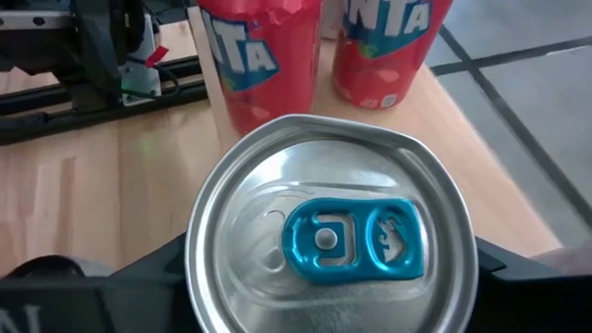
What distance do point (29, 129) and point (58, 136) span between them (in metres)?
0.03

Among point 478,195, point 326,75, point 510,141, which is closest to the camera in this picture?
point 478,195

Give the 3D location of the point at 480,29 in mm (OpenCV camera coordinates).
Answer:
(1183, -849, 1851)

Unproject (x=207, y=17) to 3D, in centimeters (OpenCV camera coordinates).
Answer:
(-4.0, -7.0, 14.1)

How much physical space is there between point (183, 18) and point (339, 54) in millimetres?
433

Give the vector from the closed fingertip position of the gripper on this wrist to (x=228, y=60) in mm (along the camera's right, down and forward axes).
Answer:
(-44, -73, 47)

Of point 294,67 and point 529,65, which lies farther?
point 529,65

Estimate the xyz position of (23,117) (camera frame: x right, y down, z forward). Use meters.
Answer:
(-0.356, -0.061, 0.390)

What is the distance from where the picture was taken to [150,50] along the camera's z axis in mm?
427

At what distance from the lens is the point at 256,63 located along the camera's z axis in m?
0.15

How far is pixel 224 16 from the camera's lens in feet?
0.44

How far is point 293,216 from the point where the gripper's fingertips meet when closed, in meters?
0.06

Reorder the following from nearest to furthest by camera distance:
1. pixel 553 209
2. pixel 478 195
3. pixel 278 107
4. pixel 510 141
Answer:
pixel 278 107
pixel 478 195
pixel 553 209
pixel 510 141

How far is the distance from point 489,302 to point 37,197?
46.7cm

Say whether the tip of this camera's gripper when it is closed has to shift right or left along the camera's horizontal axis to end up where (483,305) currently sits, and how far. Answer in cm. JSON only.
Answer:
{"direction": "right", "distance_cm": 3.0}

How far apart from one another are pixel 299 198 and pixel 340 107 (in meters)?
0.20

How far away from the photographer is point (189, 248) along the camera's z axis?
5.4 centimetres

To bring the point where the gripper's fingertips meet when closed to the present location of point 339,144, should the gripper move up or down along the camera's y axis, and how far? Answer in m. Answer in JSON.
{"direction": "up", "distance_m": 0.022}

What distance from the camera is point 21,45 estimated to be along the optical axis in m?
0.20

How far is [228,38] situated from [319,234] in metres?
0.12

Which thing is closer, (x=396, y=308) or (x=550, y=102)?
(x=396, y=308)

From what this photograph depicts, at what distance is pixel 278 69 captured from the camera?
0.516ft

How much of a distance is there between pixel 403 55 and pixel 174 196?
30.2 cm

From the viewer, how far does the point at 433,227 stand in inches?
2.08

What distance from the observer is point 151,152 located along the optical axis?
0.40 metres

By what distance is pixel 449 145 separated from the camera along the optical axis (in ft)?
0.74

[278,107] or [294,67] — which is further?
[278,107]
